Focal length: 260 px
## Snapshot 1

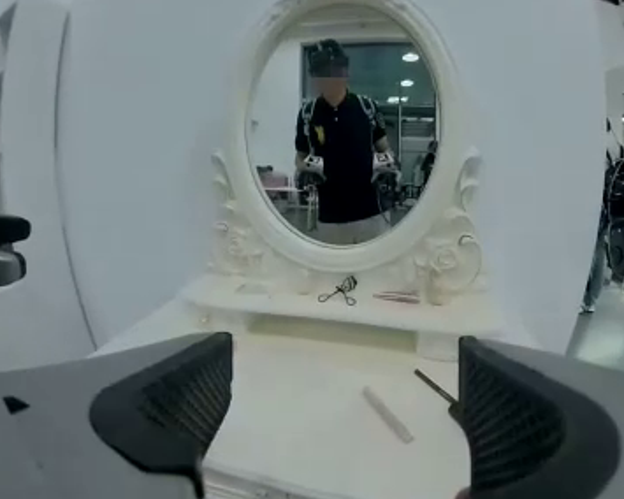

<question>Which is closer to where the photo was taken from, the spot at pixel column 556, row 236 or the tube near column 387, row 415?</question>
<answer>The tube near column 387, row 415, I think.</answer>
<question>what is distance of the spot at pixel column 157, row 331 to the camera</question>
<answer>It's roughly 63.4 cm from the lens.</answer>
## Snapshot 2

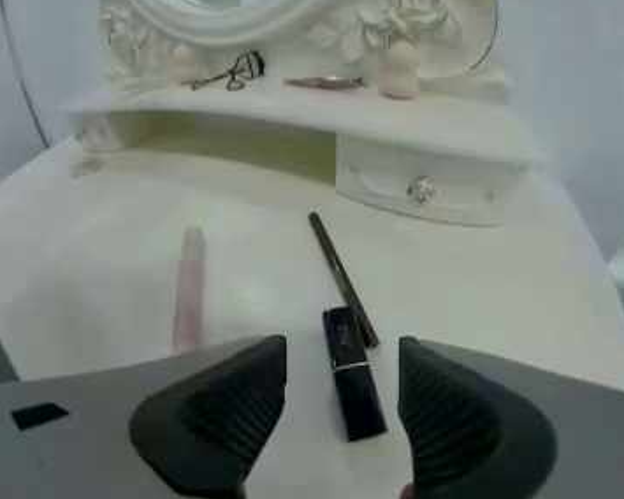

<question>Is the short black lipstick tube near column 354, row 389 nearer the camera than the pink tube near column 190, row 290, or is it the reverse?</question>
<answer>The nearer one is the short black lipstick tube.</answer>
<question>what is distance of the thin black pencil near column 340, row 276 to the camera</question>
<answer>Close to 20.2 cm.</answer>
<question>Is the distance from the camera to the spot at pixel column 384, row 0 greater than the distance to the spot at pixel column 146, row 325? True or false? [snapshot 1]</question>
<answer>False</answer>
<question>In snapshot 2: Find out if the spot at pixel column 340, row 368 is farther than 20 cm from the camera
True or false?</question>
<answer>False</answer>
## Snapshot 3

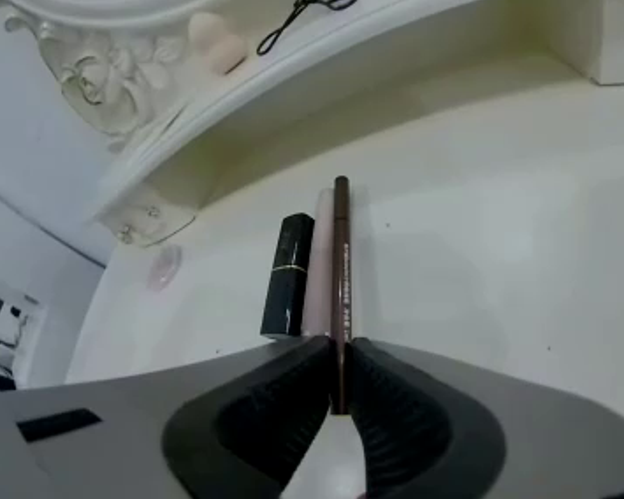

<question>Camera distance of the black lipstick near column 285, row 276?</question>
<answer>Maybe 14.8 cm.</answer>
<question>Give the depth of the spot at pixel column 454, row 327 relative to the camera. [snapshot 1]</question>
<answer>The camera is 47.0 cm from the spot at pixel column 454, row 327.</answer>
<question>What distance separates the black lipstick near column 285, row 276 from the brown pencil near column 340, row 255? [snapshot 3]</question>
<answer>Looks like 3.2 cm.</answer>
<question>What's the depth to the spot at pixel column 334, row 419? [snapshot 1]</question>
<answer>40.6 cm.</answer>
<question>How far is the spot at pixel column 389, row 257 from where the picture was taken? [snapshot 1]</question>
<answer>58.7 cm, roughly.</answer>
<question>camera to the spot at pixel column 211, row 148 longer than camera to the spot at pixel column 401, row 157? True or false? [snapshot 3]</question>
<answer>True</answer>
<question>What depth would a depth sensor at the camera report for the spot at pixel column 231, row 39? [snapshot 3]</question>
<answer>That's 18.2 cm.</answer>
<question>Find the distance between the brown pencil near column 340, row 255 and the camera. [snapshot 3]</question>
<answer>14.2 cm.</answer>
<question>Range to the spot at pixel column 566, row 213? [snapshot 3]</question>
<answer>9.1 cm.</answer>
